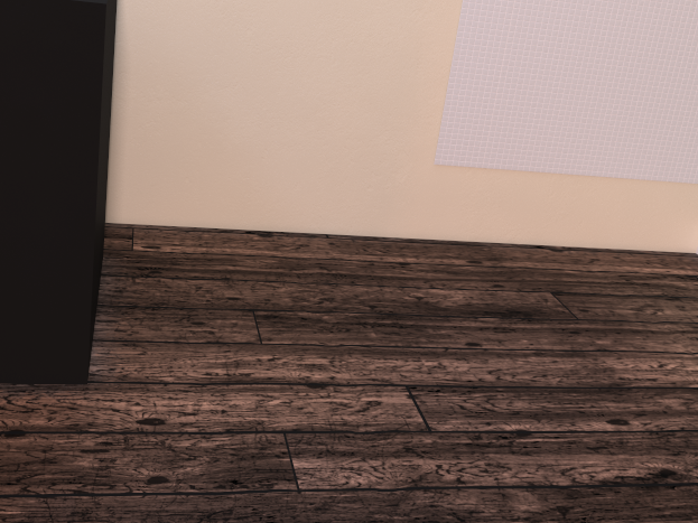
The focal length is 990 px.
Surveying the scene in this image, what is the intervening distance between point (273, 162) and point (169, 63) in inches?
17.1

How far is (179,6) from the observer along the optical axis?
9.46ft

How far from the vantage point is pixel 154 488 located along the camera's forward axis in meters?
1.75

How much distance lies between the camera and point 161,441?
6.22ft

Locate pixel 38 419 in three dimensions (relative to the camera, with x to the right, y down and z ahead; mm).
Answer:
(-586, 299, 1924)

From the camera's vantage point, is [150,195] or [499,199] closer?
[150,195]

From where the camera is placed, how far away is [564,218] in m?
3.37

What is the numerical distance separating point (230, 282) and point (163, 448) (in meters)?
0.89

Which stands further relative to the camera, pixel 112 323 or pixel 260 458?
pixel 112 323

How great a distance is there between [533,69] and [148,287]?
55.3 inches

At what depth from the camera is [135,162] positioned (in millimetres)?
3031

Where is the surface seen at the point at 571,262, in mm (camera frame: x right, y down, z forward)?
(738, 4, 3249)

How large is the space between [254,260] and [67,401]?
3.27 feet

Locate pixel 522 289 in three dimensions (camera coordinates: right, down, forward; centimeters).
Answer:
(52, 8, 294)

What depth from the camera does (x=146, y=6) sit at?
2868mm

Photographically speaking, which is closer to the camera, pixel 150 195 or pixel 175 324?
pixel 175 324

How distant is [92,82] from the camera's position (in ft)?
6.01

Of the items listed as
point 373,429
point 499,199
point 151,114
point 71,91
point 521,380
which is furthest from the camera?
point 499,199

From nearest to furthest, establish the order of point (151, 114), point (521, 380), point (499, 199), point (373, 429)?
point (373, 429)
point (521, 380)
point (151, 114)
point (499, 199)

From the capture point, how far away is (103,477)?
176 cm

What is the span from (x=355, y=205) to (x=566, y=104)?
2.51ft

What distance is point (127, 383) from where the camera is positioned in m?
2.10

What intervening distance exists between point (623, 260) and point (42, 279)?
6.75 feet
